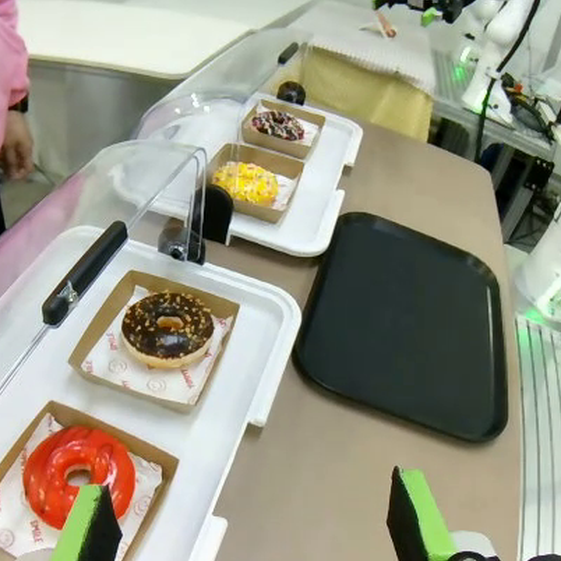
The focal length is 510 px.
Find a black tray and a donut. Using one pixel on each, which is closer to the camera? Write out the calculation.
Black tray: at (401, 332), depth ≈ 59.2 cm
Donut: at (168, 325), depth ≈ 51.3 cm
Comparison: 51.3 < 59.2
Closer: donut
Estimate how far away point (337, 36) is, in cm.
145.3
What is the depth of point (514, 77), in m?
1.818
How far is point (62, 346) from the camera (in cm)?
51.3
